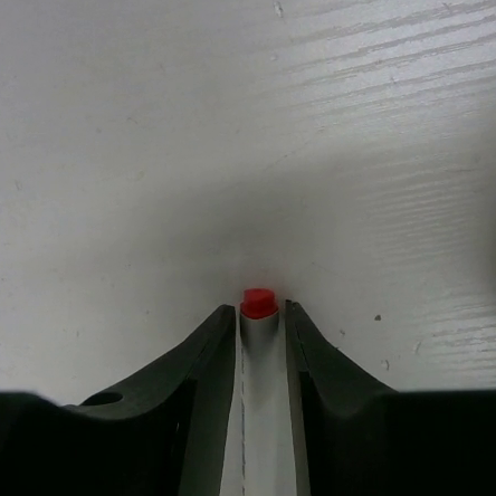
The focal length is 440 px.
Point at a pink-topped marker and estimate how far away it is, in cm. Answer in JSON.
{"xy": [257, 318], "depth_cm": 14.6}
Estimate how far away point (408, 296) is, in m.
0.143
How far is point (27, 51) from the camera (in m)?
0.140
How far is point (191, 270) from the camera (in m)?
0.152
